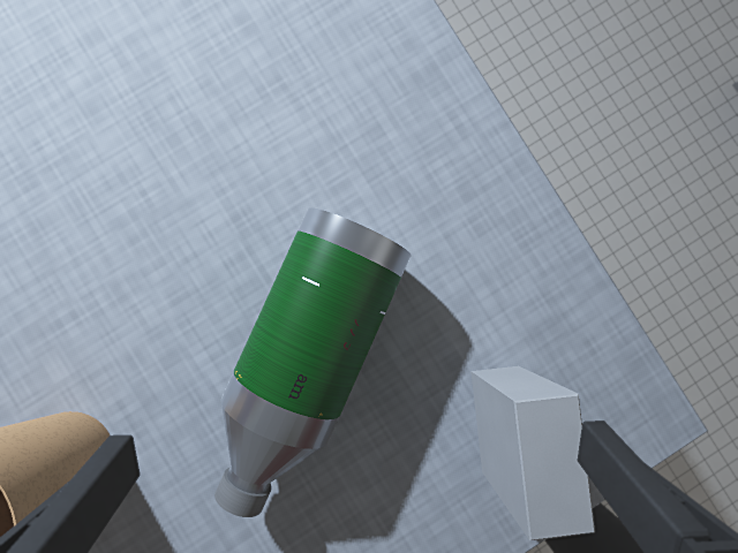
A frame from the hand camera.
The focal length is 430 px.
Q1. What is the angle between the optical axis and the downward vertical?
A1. 3°

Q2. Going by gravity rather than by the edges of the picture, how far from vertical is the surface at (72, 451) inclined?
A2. 7°

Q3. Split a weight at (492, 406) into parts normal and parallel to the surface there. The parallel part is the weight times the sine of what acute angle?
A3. 90°

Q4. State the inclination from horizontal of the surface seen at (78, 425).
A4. 83°

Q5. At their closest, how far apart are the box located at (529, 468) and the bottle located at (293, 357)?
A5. 0.073 m

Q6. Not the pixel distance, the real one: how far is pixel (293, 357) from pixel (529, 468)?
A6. 0.132 m

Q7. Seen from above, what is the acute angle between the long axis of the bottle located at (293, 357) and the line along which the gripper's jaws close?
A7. 65°

